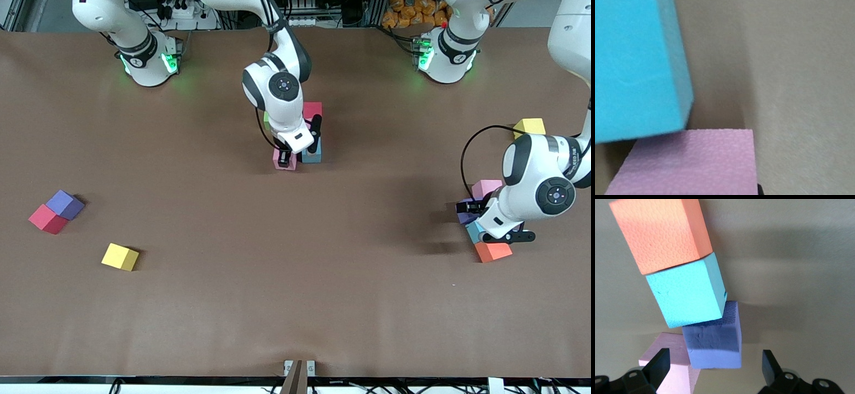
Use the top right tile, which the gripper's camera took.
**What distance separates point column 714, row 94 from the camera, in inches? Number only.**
7.1

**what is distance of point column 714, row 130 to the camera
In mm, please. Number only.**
168

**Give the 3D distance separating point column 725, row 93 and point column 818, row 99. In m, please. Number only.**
0.053

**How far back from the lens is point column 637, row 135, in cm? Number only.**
11.8

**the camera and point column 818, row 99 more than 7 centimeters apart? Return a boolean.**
true

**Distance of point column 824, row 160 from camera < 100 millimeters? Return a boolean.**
false

